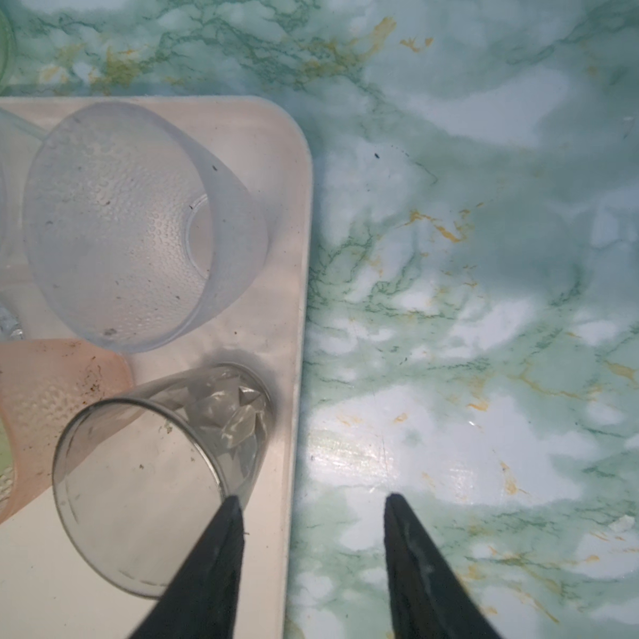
To be level with the tray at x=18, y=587, the gripper must still advance 9.0 cm.
The gripper-frame vertical offset from the gripper line to the tray comes out to 20.1 cm down.
To bring the tool in line with the tray, nudge it left.
